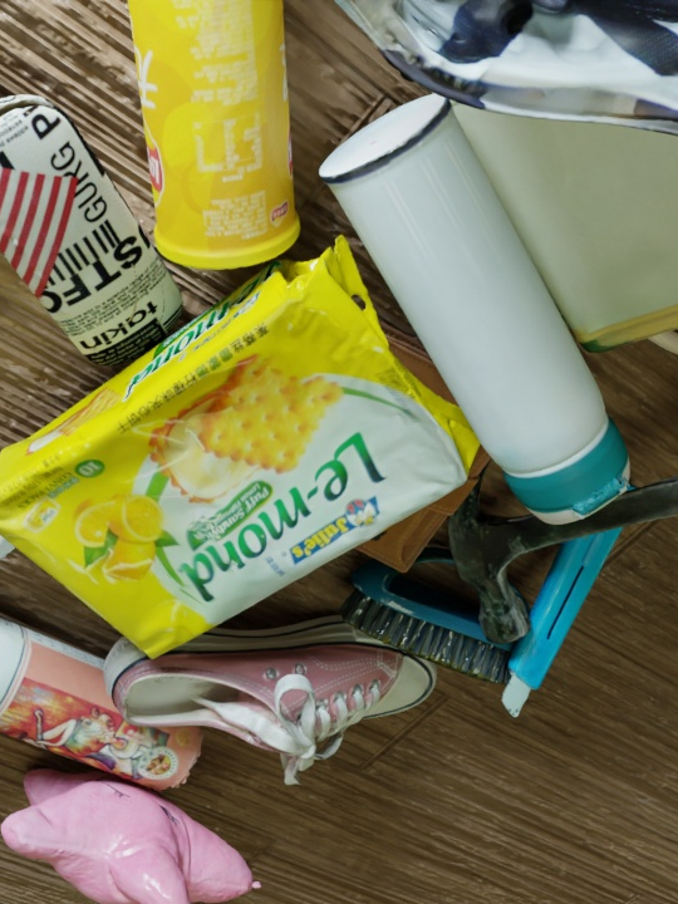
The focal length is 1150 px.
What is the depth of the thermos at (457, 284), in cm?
56.9
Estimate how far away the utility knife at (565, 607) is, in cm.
72.9
